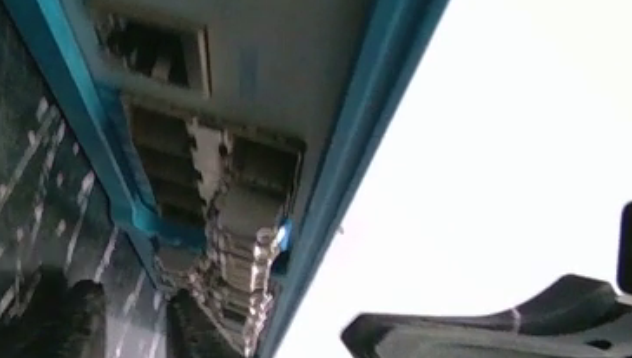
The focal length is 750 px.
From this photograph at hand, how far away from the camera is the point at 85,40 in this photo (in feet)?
0.276

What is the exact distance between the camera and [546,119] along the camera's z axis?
844 mm

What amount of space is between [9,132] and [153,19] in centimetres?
2.7

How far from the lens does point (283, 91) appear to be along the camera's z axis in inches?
3.30

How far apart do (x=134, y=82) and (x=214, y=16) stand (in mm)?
24

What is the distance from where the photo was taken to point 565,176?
0.837 m

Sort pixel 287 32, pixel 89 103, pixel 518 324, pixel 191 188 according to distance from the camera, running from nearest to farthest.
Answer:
pixel 287 32, pixel 89 103, pixel 191 188, pixel 518 324

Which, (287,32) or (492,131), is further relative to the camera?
(492,131)

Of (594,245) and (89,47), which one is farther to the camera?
(594,245)

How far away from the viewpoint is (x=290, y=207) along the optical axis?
11.5 centimetres

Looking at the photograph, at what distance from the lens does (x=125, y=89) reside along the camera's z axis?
0.094 metres

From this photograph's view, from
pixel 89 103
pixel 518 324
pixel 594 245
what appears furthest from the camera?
pixel 594 245

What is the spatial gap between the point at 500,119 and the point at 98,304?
0.756 metres

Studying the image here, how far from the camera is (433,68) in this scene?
84.7 centimetres

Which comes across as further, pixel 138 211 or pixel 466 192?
pixel 466 192

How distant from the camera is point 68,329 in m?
0.109

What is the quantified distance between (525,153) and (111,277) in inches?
28.26

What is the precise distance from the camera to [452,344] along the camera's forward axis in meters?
0.269

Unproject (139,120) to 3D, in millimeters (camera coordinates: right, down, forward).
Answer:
(-24, -8, 102)

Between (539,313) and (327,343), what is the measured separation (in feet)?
1.635

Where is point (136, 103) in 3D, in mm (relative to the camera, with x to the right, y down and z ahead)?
(-24, -10, 97)

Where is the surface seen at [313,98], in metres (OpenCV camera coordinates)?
(-0.001, -0.009, 0.084)

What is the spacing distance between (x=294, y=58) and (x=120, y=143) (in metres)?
0.046
